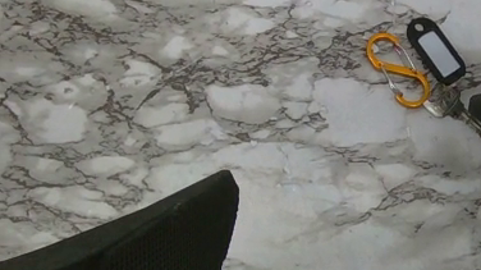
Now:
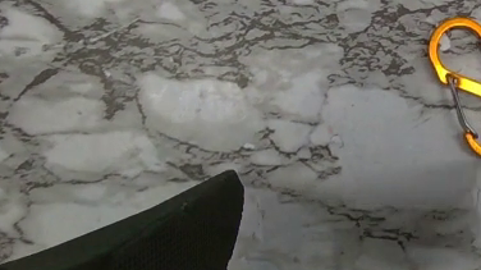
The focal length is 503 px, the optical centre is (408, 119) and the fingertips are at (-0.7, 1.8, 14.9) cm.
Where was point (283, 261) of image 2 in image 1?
[303, 183]
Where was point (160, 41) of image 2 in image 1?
[215, 67]
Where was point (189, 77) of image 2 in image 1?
[235, 84]
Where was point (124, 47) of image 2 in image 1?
[196, 73]
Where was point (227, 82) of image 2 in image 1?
[256, 84]
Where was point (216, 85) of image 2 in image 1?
[250, 86]
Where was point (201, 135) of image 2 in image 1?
[245, 115]
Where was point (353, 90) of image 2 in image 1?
[328, 80]
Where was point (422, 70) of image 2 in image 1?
[365, 64]
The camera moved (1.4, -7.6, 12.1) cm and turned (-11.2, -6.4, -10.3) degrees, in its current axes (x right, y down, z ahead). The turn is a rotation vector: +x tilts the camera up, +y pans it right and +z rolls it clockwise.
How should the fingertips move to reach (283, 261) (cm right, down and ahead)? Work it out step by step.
In image 1: (303, 183)
Lens distortion: small
Corrected for the turn = (303, 183) rotated by (11.2, 6.4, 10.3) degrees = (360, 70)
Disparity in y = 70 - 261 = -191 px
Pixels from centre = 70 - 119 = -49 px
Depth = (focal length * move down - pixels from centre * move ahead) / disparity = (503 * (-7.6) - (-49) * 12.1) / (-191) = (-3822.8 - (-592.9)) / (-191) = -3229.9 / (-191) = 16.9 cm
Right of the camera = (x - centre x) * depth / focal length = (283 - 408) * 16.9 / 503 = -4.2 cm
Down from the camera = (y - centre y) * depth / focal length = (261 - 119) * 16.9 / 503 = 4.8 cm
Offset = (right, down, depth) - fingertips = (-4.2, 4.8, 16.9) - (-0.7, 1.8, 14.9) = (-3.5, 3.0, 2.0) cm
Between the fingers? no
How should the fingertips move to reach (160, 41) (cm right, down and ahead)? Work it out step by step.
In image 1: (215, 67)
Lens distortion: small
Corrected for the turn = (215, 67) rotated by (11.2, 6.4, 10.3) degrees = (291, -61)
Disparity in x = 291 - 160 = 131 px
Pixels from centre = 291 - 408 = -117 px
Depth = (focal length * move right - pixels from centre * move ahead) / disparity = (503 * 1.4 - (-117) * 12.1) / 131 = (704.2 - (-1415.7)) / 131 = 2119.9 / 131 = 16.2 cm
Right of the camera = (x - centre x) * depth / focal length = (160 - 408) * 16.2 / 503 = -8.0 cm
Down from the camera = (y - centre y) * depth / focal length = (41 - 119) * 16.2 / 503 = -2.5 cm
Offset = (right, down, depth) - fingertips = (-8.0, -2.5, 16.2) - (-0.7, 1.8, 14.9) = (-7.3, -4.3, 1.3) cm
Between the fingers? no
